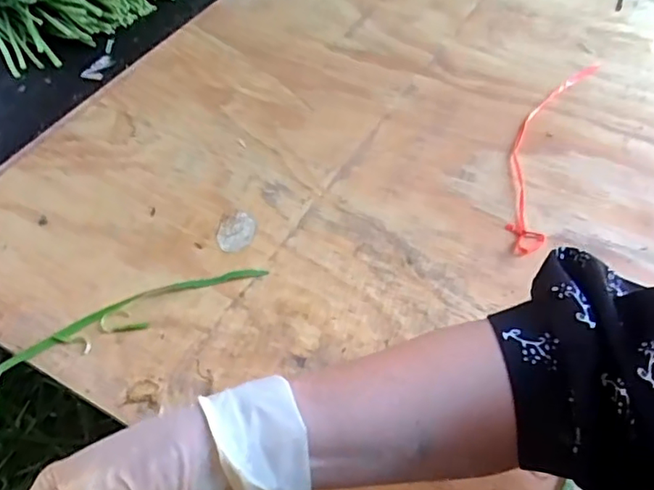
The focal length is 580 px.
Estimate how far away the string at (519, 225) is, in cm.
56.9
